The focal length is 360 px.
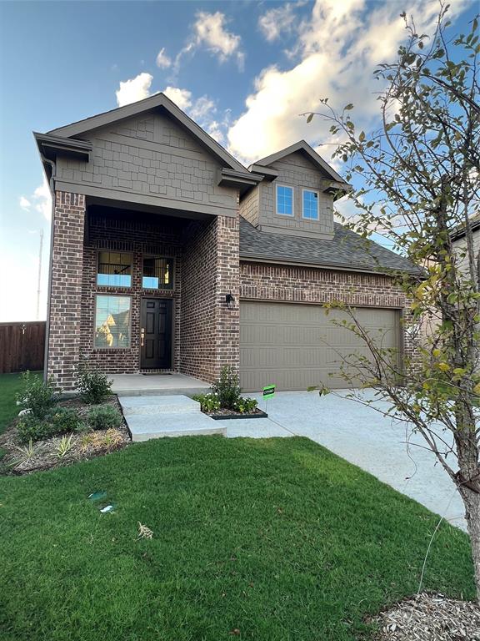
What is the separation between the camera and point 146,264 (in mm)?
10250

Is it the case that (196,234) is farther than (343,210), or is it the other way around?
(196,234)

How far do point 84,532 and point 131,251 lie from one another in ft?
27.6

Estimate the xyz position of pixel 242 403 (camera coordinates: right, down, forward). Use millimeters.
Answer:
(53, 1504, 6465)

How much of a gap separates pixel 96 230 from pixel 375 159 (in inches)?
361

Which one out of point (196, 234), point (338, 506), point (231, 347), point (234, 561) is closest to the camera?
point (234, 561)

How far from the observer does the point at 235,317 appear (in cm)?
788

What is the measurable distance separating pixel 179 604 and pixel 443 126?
2843mm

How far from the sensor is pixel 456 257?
1.85 metres

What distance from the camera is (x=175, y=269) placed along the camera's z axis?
10508mm

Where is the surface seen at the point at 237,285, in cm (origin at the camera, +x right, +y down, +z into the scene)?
(-7, -79, 799)

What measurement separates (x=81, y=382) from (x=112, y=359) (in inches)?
127

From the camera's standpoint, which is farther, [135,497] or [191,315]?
[191,315]

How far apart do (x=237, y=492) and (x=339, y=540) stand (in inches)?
39.7

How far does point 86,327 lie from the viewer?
9.42 metres

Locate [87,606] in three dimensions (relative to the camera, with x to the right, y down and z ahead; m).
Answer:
(-0.81, 1.52, 1.90)

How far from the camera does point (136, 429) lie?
16.0 feet

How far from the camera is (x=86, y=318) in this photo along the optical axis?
9.43 meters

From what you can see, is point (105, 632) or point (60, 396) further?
point (60, 396)

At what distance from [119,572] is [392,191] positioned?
8.96ft

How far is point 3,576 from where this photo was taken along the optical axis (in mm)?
2131

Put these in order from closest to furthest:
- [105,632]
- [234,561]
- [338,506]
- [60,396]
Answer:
[105,632]
[234,561]
[338,506]
[60,396]

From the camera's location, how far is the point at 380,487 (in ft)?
11.4
